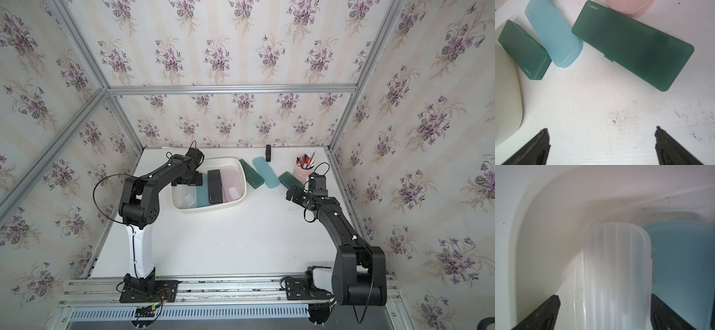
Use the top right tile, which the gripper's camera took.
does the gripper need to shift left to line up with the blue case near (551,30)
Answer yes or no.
Yes.
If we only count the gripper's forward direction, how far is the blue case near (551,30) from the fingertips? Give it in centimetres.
19.9
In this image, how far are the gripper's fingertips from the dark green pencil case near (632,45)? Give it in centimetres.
12.7
